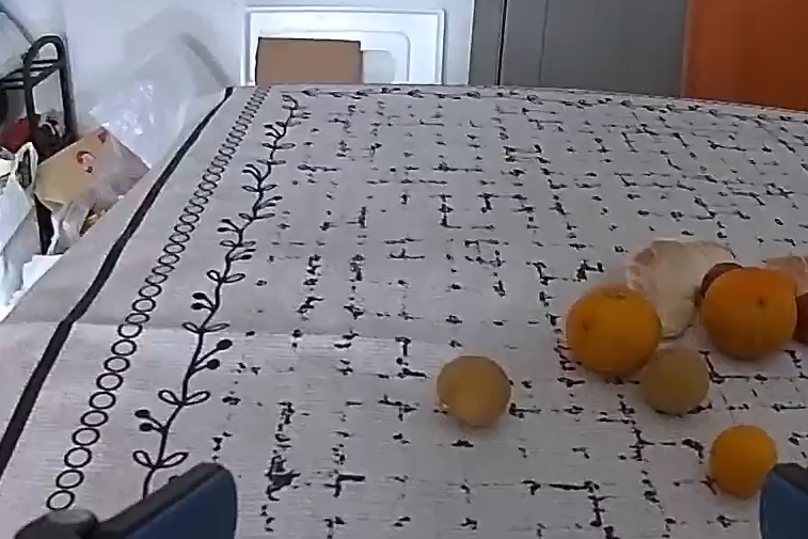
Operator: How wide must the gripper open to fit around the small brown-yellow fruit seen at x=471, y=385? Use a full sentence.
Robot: Measured across, the small brown-yellow fruit seen at x=471, y=385 comes to 27 mm.
